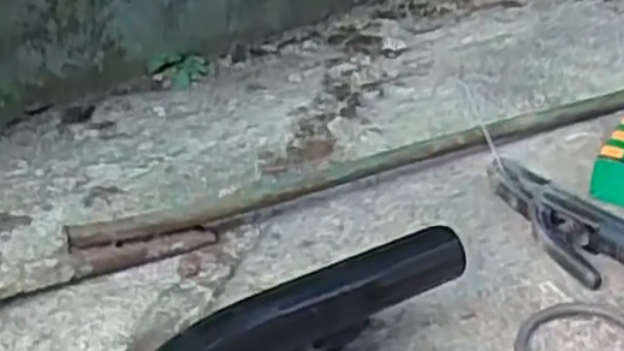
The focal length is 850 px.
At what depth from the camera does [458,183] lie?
91.3cm

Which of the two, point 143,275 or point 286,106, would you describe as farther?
point 286,106

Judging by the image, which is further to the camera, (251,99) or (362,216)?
(251,99)

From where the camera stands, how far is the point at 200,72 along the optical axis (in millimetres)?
1136

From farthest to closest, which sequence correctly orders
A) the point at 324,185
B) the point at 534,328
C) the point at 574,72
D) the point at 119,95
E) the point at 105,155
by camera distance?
the point at 574,72 → the point at 119,95 → the point at 105,155 → the point at 324,185 → the point at 534,328

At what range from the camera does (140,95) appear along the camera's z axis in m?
1.073

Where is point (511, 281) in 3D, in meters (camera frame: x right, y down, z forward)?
(0.175, 0.093, 0.754)

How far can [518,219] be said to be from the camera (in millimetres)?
844

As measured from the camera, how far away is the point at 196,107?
3.453 feet

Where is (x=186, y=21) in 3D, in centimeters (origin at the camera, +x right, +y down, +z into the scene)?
(-16.5, -20.4, 112.1)

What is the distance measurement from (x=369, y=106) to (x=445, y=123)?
9.7cm

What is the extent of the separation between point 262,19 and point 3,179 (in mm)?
483

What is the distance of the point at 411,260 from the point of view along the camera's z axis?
639 mm

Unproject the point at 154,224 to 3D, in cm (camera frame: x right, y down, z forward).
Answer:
(-14.0, 4.3, 75.7)

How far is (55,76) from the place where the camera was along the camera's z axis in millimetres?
1018

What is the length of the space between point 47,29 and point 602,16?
0.895 m

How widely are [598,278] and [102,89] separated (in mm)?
630

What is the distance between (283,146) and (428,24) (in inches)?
18.84

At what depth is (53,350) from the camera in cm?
66.5

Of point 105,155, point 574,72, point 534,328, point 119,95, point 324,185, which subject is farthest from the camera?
point 574,72

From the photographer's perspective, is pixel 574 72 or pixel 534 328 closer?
pixel 534 328

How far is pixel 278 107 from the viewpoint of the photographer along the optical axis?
41.88 inches

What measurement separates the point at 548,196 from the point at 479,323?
0.172 m
